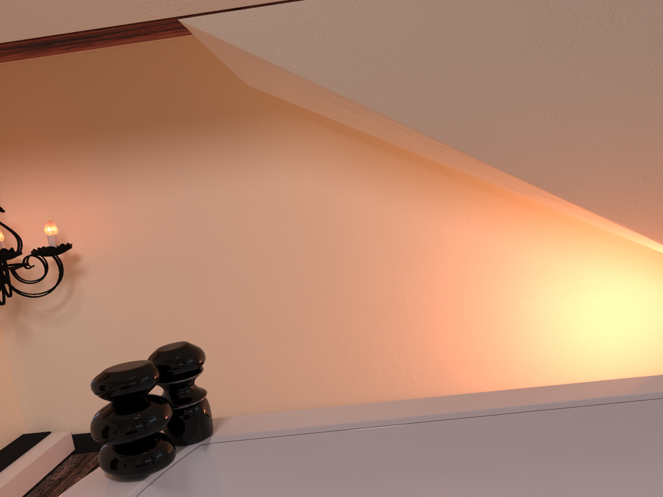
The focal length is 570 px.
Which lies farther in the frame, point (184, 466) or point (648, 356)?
point (648, 356)

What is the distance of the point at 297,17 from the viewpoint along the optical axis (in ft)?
4.26

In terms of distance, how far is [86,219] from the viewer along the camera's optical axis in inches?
107

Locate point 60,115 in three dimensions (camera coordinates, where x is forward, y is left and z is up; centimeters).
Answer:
(267, 126, 73)

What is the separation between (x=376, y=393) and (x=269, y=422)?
161 cm

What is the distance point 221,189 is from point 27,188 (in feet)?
3.05

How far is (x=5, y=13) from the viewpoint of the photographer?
124 cm

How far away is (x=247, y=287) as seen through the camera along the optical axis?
274 cm

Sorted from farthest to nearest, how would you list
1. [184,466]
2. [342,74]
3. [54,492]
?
1. [54,492]
2. [342,74]
3. [184,466]

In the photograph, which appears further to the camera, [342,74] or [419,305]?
[419,305]

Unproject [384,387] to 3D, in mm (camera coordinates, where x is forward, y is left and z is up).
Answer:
(2797, -257, -565)

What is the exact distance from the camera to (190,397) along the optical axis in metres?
1.18

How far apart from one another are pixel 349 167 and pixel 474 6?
4.47 feet

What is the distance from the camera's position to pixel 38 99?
105 inches

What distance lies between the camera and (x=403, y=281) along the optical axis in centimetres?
270

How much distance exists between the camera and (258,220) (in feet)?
8.81

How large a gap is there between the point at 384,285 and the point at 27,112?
1.85 meters

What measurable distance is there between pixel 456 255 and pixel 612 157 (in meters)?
1.12

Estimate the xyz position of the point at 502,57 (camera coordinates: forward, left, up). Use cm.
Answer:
(138, -41, 51)

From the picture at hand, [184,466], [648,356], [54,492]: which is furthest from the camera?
[648,356]

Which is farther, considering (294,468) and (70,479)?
(70,479)

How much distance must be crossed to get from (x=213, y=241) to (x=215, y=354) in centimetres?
56

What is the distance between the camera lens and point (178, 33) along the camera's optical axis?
1.40 m
